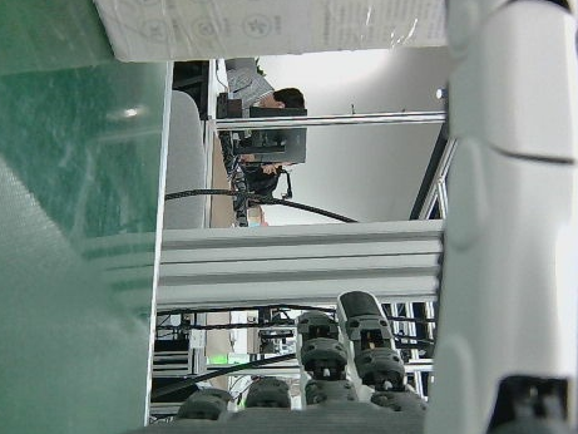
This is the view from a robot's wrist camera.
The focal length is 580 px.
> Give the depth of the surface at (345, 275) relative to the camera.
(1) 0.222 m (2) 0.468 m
(2) 0.468 m
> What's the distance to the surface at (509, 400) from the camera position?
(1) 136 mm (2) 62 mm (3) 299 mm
(2) 62 mm
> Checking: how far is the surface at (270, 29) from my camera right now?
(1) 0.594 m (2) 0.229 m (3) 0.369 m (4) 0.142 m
(2) 0.229 m
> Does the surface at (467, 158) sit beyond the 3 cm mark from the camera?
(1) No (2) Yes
(2) Yes
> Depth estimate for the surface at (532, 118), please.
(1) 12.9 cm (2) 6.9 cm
(2) 6.9 cm
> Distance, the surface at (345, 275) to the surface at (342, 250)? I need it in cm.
2.1 cm
